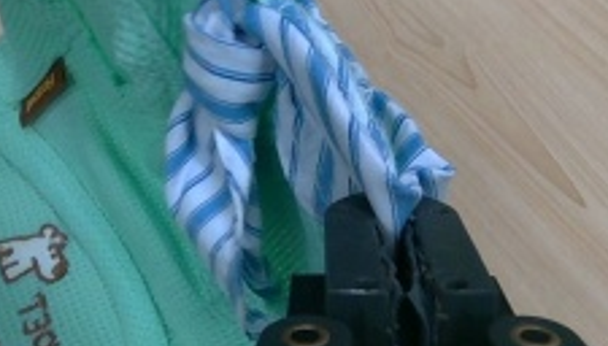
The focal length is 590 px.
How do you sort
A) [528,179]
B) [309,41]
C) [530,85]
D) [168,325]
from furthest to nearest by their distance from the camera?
1. [530,85]
2. [528,179]
3. [168,325]
4. [309,41]

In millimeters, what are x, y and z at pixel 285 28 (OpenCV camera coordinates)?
(-3, -23, 94)

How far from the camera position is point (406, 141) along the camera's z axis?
99 millimetres

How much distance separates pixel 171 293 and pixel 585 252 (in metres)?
0.17

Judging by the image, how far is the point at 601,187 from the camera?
25.1 centimetres

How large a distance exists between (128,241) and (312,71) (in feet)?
0.43

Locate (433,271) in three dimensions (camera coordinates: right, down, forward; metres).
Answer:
(0.017, 0.013, 0.076)

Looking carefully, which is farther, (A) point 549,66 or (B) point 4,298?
(A) point 549,66

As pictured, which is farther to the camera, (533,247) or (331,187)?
(533,247)

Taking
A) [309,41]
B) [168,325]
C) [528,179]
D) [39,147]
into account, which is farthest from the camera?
[528,179]

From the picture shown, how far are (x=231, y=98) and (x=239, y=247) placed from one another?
0.03m

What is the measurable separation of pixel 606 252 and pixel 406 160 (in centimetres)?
18.2

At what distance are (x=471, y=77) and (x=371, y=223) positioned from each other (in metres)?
0.20

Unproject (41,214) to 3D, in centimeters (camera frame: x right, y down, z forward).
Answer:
(-9.0, 1.5, 20.7)

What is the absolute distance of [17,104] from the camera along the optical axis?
222mm

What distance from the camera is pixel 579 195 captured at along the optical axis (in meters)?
0.25

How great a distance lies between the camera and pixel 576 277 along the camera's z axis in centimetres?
23.2

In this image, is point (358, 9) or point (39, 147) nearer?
point (39, 147)

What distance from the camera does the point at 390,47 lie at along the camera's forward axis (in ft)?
0.88

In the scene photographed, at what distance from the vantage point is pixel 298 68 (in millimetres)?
93

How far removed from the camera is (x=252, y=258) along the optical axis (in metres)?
0.11

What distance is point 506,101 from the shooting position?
264 mm

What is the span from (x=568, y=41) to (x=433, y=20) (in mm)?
69
